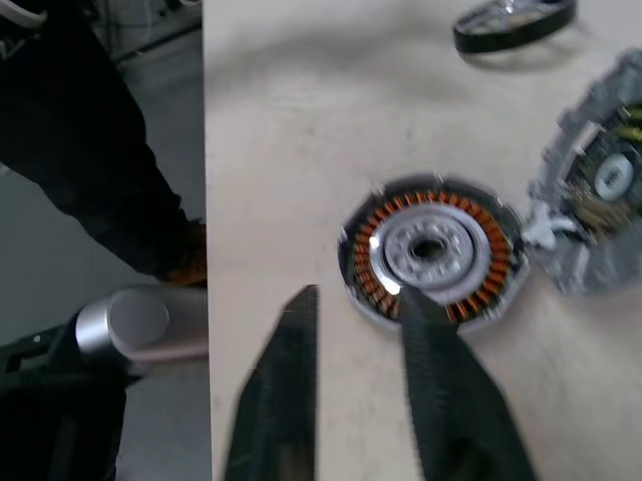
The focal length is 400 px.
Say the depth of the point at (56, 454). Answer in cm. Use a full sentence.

The depth of the point at (56, 454) is 28.7 centimeters.

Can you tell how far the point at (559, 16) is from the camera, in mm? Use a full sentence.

From the viewpoint of this photo, the point at (559, 16) is 255 millimeters away.

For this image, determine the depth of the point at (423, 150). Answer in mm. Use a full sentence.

Relative to the camera, the point at (423, 150) sits at a depth of 262 millimeters.

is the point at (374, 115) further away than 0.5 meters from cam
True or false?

False.

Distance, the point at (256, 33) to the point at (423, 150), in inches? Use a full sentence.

As the crow flies, the point at (256, 33) to the point at (423, 150) is 9.4 inches.

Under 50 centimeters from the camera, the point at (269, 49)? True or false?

True.

